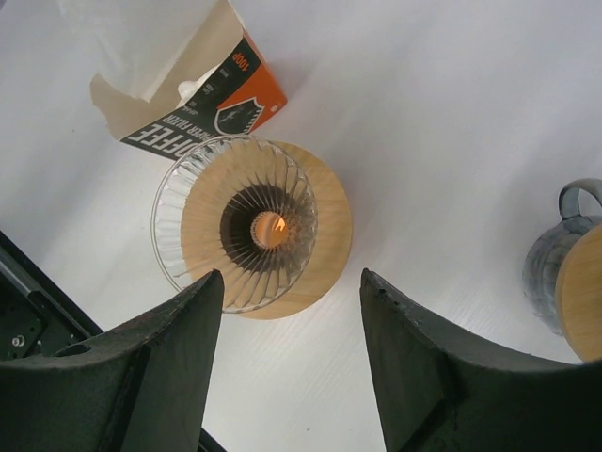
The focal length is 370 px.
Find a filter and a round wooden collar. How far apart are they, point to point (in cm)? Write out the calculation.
Filter: at (235, 212), depth ~ 25.5 cm
Round wooden collar: at (579, 275), depth ~ 23.3 cm
Offset in the image plane ~ 22.7 cm
Depth offset = 25.5 - 23.3 = 2.2 cm
Distance = sqrt(offset in the image plane**2 + depth offset**2) = sqrt(22.7**2 + 2.2**2) = 22.8 cm
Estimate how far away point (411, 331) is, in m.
0.086
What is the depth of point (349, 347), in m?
0.364
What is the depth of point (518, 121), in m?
0.344
